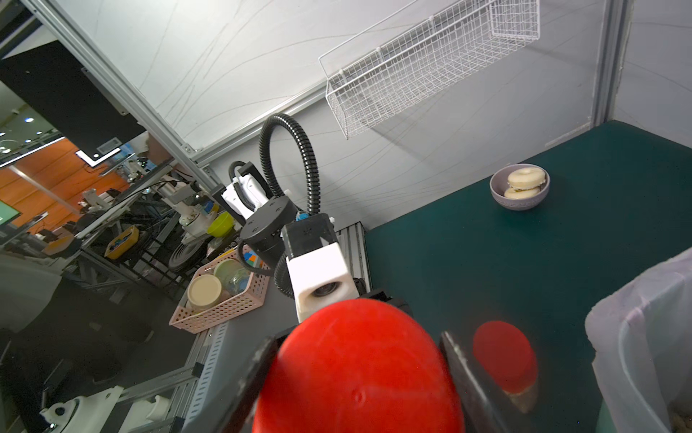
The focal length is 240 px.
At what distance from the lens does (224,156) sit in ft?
2.16

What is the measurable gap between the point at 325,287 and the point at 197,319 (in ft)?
2.56

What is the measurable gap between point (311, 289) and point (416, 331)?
0.07 meters

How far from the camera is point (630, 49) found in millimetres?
552

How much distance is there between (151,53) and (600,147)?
1079 mm

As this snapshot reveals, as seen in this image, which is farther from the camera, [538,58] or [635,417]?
[538,58]

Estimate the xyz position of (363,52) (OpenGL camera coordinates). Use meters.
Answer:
(0.019, 0.336, -0.554)

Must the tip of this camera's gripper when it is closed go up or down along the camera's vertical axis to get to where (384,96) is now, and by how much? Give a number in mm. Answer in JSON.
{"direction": "up", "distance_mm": 312}

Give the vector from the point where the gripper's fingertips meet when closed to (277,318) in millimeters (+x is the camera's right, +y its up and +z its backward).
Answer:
(-214, -227, -578)

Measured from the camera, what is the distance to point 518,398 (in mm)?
303

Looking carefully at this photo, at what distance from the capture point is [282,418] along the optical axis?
79mm

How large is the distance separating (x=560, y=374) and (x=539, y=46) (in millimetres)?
645

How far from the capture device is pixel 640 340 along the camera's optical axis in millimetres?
174

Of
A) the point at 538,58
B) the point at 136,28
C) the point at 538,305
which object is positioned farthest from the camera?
the point at 538,58

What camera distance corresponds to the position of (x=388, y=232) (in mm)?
726

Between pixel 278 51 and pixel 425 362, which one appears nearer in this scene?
pixel 425 362

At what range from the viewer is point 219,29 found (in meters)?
0.51

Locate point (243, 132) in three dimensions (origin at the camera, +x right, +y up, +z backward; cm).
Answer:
(-28.3, 18.5, -61.8)

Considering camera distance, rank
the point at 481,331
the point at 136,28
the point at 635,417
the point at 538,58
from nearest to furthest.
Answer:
1. the point at 635,417
2. the point at 481,331
3. the point at 136,28
4. the point at 538,58

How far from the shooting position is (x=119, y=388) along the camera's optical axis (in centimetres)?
64.9

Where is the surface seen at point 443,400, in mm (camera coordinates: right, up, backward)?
(29, -59, -80)

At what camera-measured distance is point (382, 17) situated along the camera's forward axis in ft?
1.71

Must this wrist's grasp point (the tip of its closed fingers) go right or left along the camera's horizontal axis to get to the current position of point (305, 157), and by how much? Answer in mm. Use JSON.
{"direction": "left", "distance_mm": 40}

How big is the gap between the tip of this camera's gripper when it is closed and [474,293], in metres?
0.48

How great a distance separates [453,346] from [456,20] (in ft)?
2.07

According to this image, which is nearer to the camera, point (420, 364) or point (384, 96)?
point (420, 364)

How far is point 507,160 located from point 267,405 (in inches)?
32.96
